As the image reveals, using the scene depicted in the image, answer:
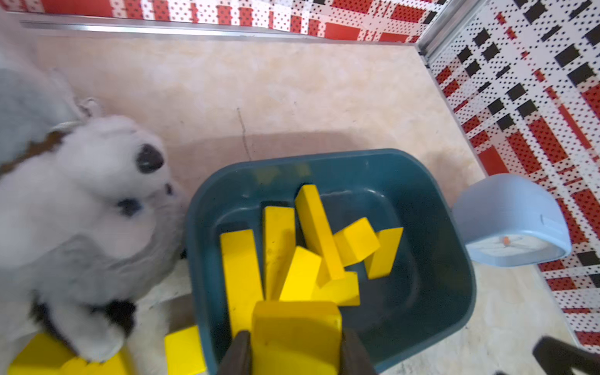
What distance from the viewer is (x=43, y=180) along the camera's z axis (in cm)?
13.0

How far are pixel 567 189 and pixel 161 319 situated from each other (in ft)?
1.85

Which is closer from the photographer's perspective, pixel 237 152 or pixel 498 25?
pixel 237 152

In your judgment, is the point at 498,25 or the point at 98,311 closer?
the point at 98,311

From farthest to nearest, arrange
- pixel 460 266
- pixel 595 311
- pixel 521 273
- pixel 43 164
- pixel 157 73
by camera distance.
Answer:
pixel 595 311, pixel 521 273, pixel 157 73, pixel 460 266, pixel 43 164

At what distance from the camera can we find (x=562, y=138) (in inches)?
15.78

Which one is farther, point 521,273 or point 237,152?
point 521,273

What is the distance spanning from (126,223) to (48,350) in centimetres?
11.0

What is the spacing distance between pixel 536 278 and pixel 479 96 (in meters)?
0.30

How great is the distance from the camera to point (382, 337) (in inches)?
9.12

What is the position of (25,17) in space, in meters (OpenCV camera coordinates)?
(-0.297, -0.171, 0.280)

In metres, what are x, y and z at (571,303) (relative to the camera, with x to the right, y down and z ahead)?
(0.435, 0.175, 0.419)

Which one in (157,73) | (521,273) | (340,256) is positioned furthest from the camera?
(521,273)

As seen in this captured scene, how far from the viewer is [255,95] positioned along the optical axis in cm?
32.2

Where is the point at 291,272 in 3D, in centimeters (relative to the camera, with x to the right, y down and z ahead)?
(-0.7, 6.5, 20.9)

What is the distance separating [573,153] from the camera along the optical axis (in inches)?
15.51

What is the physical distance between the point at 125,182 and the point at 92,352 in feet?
0.30

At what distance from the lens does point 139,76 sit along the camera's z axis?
277 mm

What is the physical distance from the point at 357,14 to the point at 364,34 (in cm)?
4.2

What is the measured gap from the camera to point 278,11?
0.40 m

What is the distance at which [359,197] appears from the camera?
0.31 meters

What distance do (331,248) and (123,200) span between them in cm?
15.8

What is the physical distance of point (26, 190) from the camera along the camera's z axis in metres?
0.13
